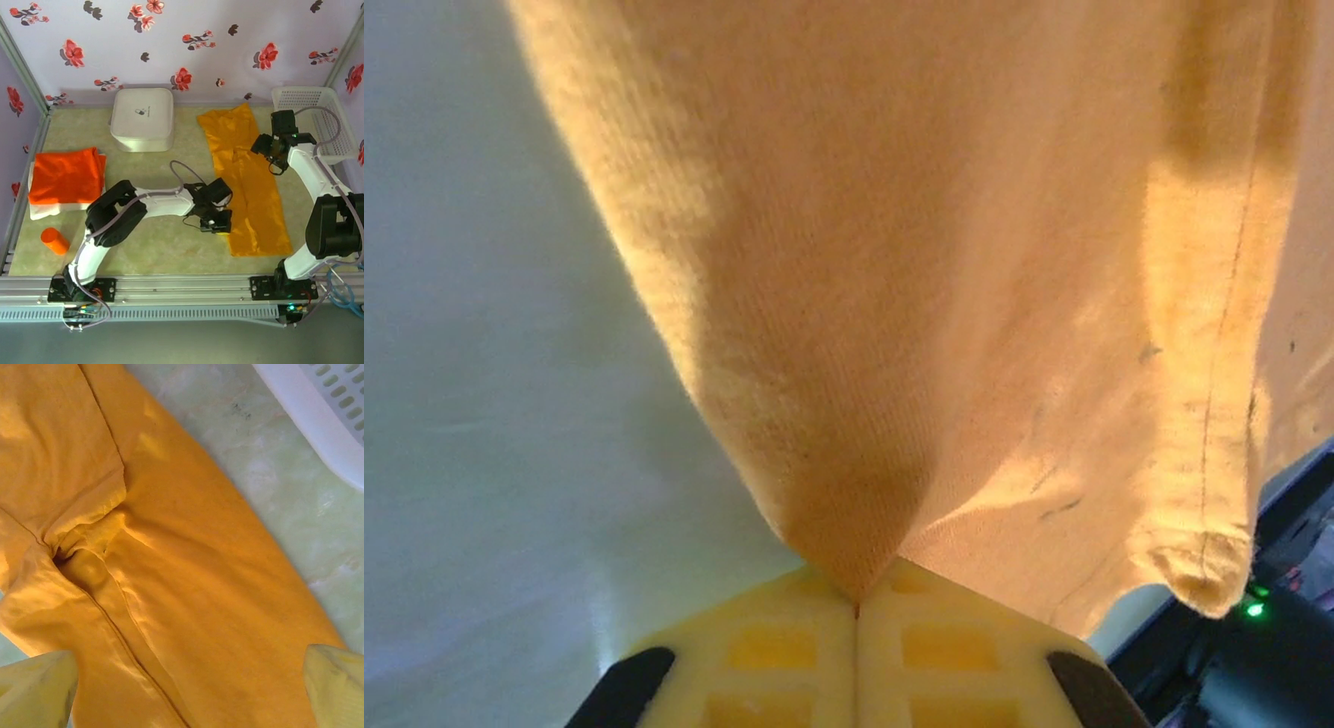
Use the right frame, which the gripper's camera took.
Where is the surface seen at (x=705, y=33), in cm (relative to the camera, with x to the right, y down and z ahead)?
(-1.2, -2.7, 4.9)

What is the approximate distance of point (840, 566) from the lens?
8.3cm

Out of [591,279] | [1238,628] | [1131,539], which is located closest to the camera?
[591,279]

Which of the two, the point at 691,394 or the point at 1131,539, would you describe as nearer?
the point at 691,394

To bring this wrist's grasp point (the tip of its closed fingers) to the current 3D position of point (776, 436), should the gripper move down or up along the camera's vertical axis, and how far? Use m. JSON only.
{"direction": "up", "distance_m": 0.021}

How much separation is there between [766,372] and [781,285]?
0.010 meters

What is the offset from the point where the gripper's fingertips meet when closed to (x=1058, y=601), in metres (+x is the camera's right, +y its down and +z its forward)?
(0.047, 0.024, 0.040)

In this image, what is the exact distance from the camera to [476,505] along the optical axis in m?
0.054

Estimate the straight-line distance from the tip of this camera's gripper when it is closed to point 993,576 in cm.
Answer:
3.6

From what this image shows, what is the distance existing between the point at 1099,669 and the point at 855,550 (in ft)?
0.112

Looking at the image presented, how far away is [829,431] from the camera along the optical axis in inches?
2.90

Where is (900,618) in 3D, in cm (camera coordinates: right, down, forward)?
(0.6, 3.0, 7.0)

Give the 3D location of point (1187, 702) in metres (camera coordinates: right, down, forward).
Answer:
(0.139, 0.139, 0.241)

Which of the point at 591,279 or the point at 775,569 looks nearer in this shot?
the point at 591,279

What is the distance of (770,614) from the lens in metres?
0.072

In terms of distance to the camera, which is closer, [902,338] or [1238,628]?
[902,338]

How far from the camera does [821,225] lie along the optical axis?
63mm

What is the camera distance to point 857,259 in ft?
0.217

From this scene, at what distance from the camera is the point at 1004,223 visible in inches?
3.00

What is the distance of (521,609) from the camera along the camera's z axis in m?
0.061

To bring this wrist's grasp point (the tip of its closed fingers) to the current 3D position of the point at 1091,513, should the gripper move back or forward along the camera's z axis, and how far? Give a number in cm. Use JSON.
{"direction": "forward", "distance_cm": 2.9}

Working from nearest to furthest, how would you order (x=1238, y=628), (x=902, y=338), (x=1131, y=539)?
(x=902, y=338)
(x=1131, y=539)
(x=1238, y=628)

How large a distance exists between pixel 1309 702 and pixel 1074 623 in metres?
0.134

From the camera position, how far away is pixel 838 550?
0.270ft

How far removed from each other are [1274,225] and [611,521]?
0.109 m

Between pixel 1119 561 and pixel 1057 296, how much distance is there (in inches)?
3.30
